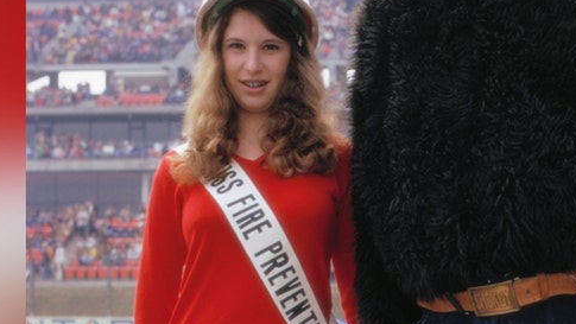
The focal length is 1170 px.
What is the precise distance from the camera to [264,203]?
2.54 meters

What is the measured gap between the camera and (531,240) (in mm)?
2060

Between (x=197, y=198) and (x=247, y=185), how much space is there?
114 mm

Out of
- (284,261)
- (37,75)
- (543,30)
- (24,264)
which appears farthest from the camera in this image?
(37,75)

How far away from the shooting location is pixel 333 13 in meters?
24.9

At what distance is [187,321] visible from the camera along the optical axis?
8.41ft

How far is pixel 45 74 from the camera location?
25448mm

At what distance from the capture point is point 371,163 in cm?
232

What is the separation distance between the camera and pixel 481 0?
2.21 metres

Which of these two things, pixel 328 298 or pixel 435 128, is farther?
pixel 328 298

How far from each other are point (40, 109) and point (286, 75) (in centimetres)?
2261

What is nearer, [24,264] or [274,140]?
[24,264]

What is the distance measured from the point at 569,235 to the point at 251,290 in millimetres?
761

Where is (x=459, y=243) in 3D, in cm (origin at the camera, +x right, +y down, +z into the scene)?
(31, 15, 212)

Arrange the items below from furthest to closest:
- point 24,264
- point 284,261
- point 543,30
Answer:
point 284,261 > point 543,30 > point 24,264

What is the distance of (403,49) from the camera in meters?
2.30

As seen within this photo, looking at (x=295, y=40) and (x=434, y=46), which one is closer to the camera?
(x=434, y=46)

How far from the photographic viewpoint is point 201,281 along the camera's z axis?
2573 millimetres

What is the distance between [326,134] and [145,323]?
0.57m

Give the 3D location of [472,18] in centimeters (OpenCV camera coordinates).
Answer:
(35, -27, 220)

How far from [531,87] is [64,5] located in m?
24.5

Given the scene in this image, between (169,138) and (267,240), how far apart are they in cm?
2151

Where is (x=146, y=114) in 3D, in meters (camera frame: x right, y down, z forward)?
(-2.77, -0.95, 23.86)
